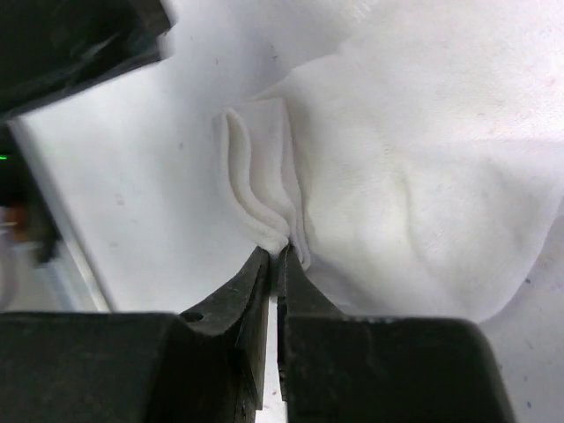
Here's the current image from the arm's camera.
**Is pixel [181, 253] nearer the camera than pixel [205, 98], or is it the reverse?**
It looks like pixel [205, 98] is nearer.

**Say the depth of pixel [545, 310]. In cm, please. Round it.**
Looks like 10 centimetres.

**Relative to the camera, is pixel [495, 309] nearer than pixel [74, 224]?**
Yes

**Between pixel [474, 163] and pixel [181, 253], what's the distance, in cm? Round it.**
It comes to 16 centimetres.

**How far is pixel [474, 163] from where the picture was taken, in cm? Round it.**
Roughly 10 centimetres.

